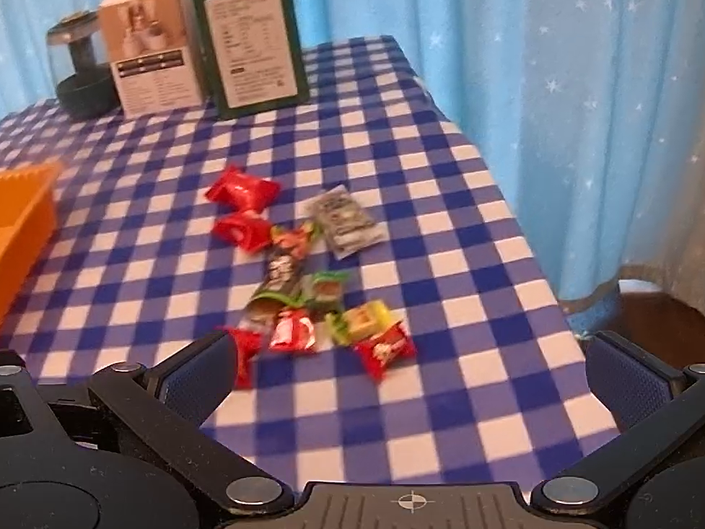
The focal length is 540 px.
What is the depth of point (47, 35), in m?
0.69
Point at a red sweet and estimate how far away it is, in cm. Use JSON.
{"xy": [238, 190], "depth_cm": 51.0}
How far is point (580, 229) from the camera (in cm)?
114.7
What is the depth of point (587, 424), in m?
0.30
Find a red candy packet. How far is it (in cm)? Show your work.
Pixel: (390, 346)
Opposite edges: (363, 365), (411, 340)
Apparent size = sqrt((411 - 363)^2 + (365 - 340)^2) = 54 px
Actual size ≈ 3.6 cm
Depth = focal length * actual size / apparent size = 540 * 3.6 / 54 = 36.0 cm
